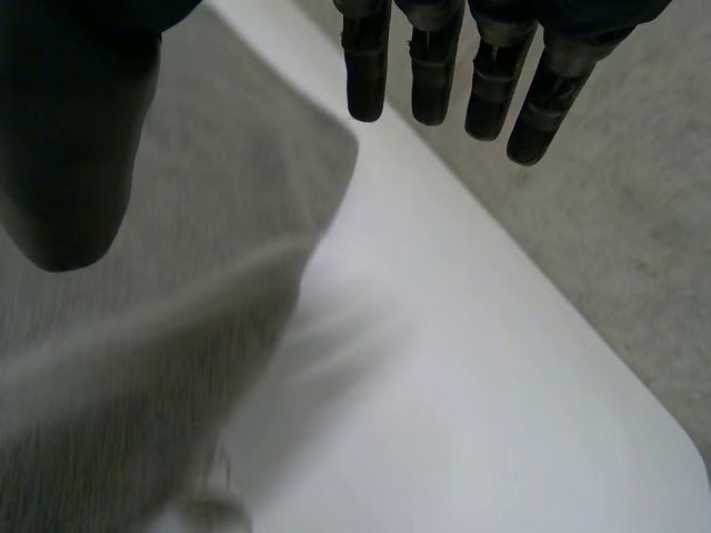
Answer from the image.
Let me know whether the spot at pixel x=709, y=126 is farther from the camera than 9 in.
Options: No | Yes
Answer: Yes
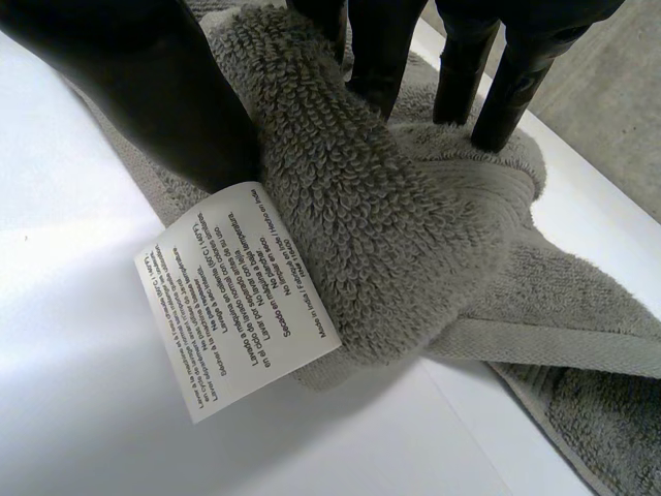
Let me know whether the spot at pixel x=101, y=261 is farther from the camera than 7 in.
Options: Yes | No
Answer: No
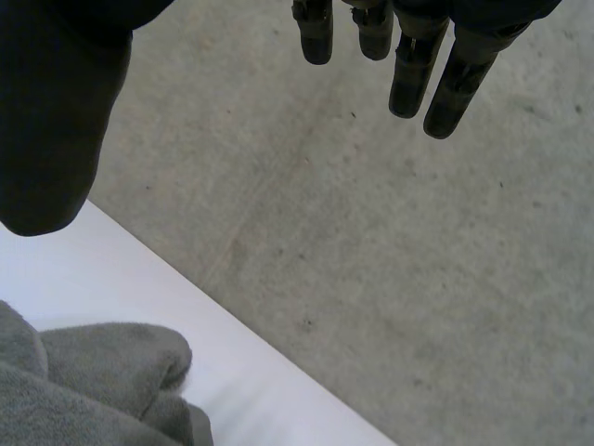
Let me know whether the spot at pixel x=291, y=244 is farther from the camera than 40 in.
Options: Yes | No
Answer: No
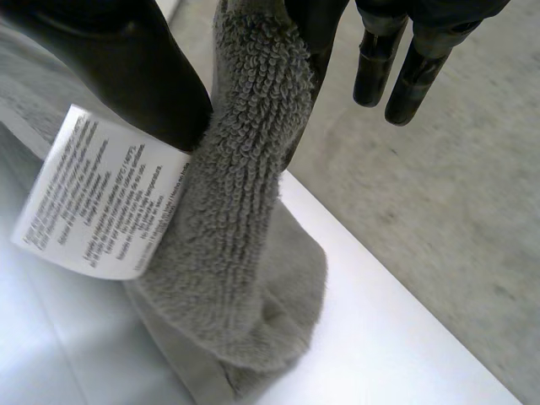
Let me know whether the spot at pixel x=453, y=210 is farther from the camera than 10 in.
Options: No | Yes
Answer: Yes
